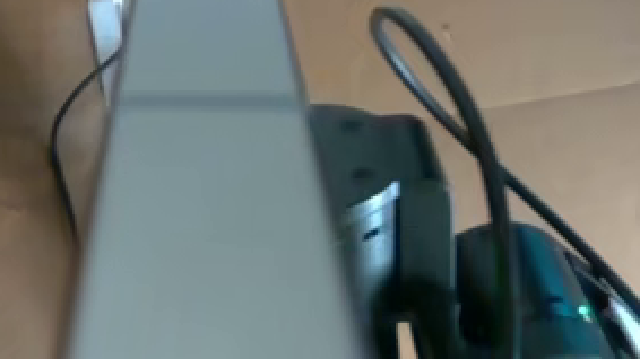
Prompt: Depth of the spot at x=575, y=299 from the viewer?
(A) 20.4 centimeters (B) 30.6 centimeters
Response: (B) 30.6 centimeters

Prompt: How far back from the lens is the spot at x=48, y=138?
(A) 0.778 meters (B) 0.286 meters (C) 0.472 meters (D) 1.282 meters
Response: (C) 0.472 meters

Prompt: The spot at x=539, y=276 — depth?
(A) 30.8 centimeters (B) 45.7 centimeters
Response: (A) 30.8 centimeters

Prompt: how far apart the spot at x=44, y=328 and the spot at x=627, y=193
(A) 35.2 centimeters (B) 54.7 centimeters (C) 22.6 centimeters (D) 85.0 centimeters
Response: (D) 85.0 centimeters

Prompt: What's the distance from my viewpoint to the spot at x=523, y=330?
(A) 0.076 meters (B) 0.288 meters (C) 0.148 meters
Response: (B) 0.288 meters

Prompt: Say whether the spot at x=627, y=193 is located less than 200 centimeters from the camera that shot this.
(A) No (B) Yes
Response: (B) Yes

